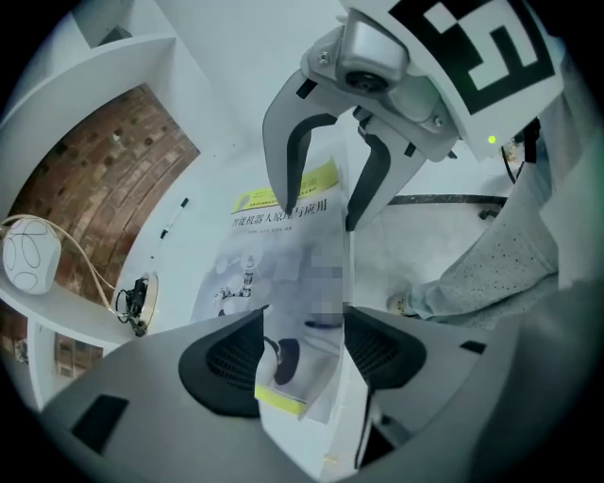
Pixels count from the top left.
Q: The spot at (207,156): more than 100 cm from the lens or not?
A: No
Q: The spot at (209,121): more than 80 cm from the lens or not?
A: No
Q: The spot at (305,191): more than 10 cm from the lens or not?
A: Yes
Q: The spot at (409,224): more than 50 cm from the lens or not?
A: Yes
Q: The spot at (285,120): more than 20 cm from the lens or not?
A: No
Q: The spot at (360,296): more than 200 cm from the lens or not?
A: No
